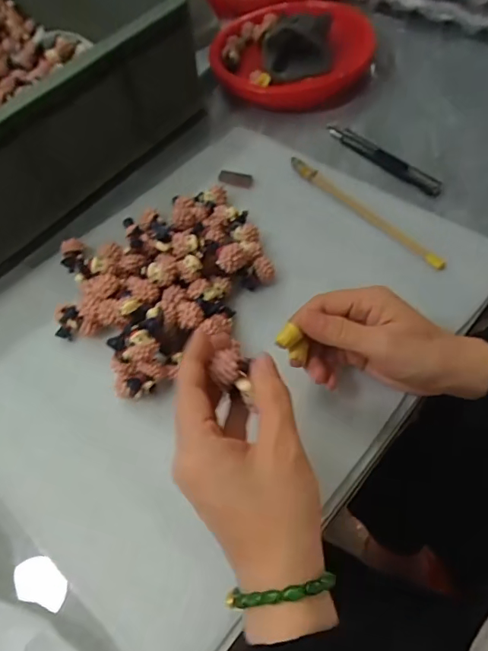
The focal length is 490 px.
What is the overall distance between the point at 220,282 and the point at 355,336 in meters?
0.14

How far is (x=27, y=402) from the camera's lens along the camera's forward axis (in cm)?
38.8

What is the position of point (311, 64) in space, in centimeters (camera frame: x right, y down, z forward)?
(8.0, -31.1, 58.2)

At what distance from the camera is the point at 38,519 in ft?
1.09

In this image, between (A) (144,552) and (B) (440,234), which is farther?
(B) (440,234)

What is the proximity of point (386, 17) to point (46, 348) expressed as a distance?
1.932 ft

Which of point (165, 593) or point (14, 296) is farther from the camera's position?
point (14, 296)

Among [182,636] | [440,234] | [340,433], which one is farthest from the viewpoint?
[440,234]

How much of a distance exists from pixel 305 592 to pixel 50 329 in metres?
0.30

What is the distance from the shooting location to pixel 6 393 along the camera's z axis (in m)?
0.39

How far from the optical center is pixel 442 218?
437 millimetres

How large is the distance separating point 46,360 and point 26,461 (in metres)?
0.08

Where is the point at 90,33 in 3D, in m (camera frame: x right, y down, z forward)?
(-0.209, -0.397, 0.665)

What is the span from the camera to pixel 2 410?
1.260ft

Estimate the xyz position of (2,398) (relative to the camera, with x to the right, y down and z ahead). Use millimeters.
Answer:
(-192, 58, 389)

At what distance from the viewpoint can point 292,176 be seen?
474mm

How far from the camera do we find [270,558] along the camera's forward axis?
216 mm

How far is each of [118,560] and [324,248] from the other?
307 millimetres

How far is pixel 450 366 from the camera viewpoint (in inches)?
12.19

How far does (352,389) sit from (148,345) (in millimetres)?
150

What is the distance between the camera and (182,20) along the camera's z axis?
0.48 meters

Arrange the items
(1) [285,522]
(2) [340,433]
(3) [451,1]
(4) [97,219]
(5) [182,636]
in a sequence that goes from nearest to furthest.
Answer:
(1) [285,522]
(5) [182,636]
(2) [340,433]
(4) [97,219]
(3) [451,1]

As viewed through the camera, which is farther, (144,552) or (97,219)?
(97,219)
